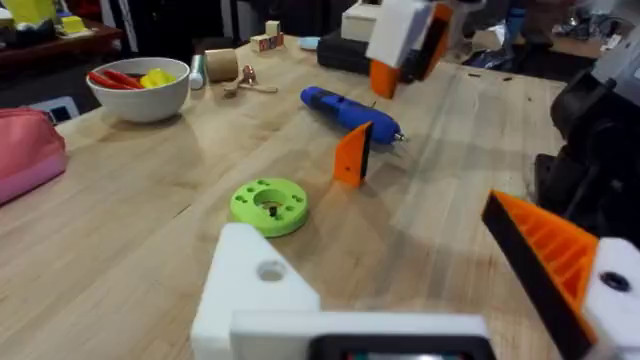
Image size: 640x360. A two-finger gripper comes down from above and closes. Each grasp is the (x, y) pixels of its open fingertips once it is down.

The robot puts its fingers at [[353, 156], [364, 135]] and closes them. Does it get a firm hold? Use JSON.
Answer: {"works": true}

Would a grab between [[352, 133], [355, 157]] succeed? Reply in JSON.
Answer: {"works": true}

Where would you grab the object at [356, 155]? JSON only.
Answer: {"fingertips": [[329, 146], [381, 141]]}

